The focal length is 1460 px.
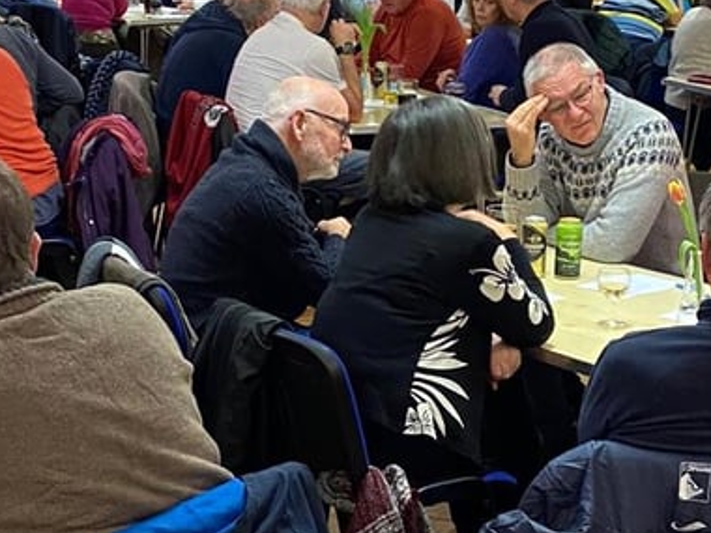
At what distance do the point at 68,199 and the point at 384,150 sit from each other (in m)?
2.04

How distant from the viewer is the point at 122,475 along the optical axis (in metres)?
2.01

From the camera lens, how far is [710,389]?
85.1 inches

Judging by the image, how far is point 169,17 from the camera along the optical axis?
29.1ft

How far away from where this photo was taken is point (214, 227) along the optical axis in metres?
3.22

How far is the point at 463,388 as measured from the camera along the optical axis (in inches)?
116

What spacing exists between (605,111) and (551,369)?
2.95ft

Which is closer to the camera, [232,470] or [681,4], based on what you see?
[232,470]

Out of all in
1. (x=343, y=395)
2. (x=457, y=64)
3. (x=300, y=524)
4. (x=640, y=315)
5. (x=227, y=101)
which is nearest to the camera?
(x=300, y=524)

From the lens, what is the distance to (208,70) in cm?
558

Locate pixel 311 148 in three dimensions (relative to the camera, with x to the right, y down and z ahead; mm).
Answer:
(-103, -277, 3419)

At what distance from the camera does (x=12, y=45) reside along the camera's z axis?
17.3ft

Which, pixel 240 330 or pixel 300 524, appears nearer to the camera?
pixel 300 524

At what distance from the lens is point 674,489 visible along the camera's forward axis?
2174 mm

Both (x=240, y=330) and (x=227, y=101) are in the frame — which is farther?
(x=227, y=101)

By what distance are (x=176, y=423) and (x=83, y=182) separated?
8.41 ft

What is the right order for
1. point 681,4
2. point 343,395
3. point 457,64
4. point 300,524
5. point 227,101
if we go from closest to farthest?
1. point 300,524
2. point 343,395
3. point 227,101
4. point 457,64
5. point 681,4

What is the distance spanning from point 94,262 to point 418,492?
0.81 meters

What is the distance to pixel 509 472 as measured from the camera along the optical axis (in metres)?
3.23

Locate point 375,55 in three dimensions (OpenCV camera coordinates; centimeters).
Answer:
(10, -104, 713)

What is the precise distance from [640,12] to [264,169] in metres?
5.17

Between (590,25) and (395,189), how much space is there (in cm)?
453

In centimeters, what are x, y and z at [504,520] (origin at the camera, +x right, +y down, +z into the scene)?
(23, 39, 223)
